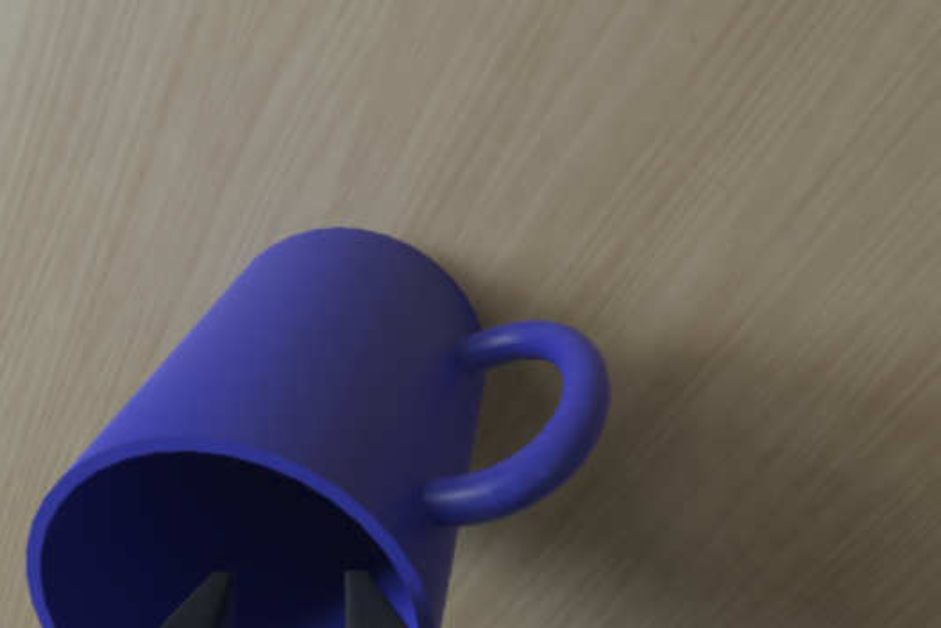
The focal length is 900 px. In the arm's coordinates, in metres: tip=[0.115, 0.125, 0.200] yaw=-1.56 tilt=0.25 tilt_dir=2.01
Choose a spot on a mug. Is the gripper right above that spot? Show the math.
Mug: pixel (326, 408)
Spot straight below the gripper: (393, 333)
Error right in the image ≈ 0.002 m
Error up in the image ≈ 0.026 m, after correcting for the viewing angle (in raw pixels, the point is below the landing spot)
Image right, in the arm's axes = (cos(yaw), sin(yaw)) = (cos(-1.56), sin(-1.56)) = (0.011, -1.000)
Image up, in the arm's axes = (-sin(yaw), cos(yaw)) = (1.000, 0.011)
Move = error right × image right + error up × image up = 0.002 × (0.011, -1.000) + 0.026 × (1.000, 0.011) = (0.026, -0.002) m
Target = tip + move = (0.115, 0.125) + (0.026, -0.002) = (0.141, 0.123) m
Distance to move = √(0.026² + (-0.002)²) = 0.026 m
Lined up (within 0.02 m)? 0.026 ≥ 0.02, so no
